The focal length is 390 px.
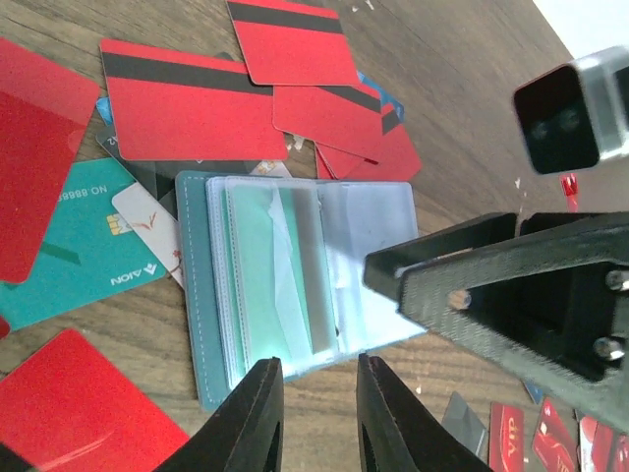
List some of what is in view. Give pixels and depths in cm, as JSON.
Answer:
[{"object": "card holder", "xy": [295, 280], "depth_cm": 19.3}]

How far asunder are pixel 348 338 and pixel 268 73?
15.2 cm

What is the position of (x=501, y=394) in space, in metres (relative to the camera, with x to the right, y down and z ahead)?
(0.152, 0.129, 0.317)

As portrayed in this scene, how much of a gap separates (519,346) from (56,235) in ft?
0.548

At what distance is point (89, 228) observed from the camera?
0.150 metres

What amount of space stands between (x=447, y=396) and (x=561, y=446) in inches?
7.59

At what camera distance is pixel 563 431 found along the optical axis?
1.233 feet

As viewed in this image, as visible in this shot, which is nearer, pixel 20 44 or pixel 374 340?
pixel 20 44

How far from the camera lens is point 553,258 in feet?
0.380

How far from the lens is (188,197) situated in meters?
0.171

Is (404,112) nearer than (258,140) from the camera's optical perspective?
No

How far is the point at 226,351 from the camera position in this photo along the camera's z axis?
167mm

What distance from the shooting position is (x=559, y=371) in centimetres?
11.7

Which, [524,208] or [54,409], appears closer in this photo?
[54,409]

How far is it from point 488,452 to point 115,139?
329 mm

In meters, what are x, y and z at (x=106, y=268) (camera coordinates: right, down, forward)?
(-0.084, 0.012, 0.152)

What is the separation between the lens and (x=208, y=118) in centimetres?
18.8

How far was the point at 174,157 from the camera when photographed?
0.572ft
